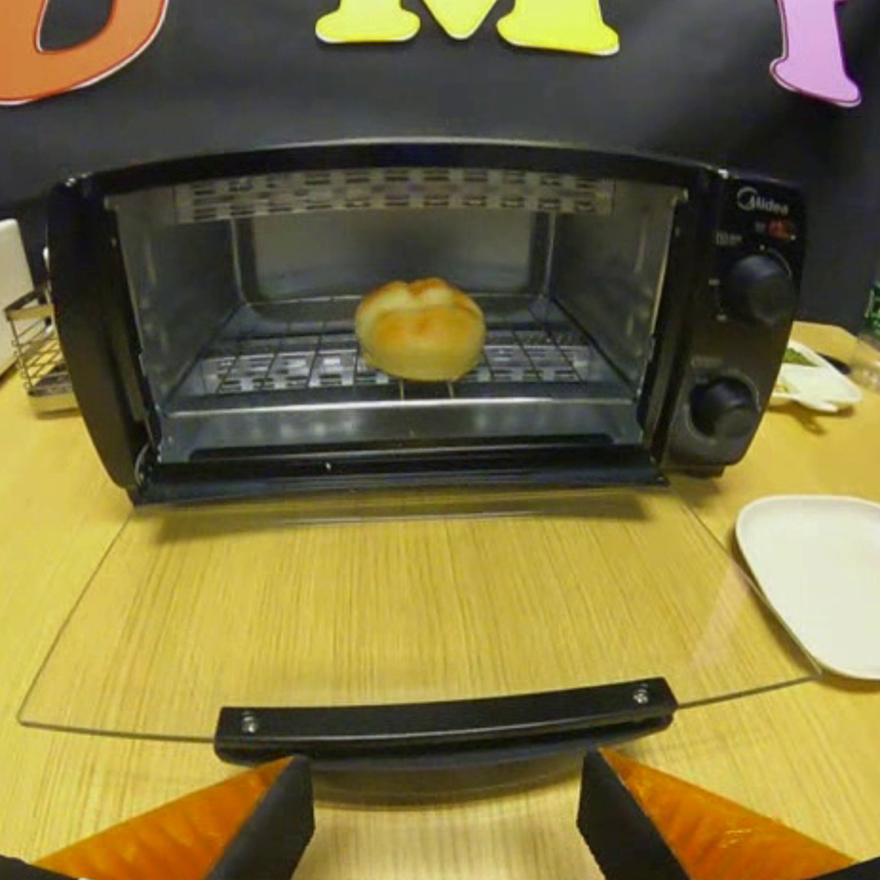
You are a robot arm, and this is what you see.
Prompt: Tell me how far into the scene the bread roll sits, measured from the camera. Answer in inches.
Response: 10.3 in

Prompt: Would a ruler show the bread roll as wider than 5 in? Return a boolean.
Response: False

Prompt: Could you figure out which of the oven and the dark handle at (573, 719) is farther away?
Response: The oven

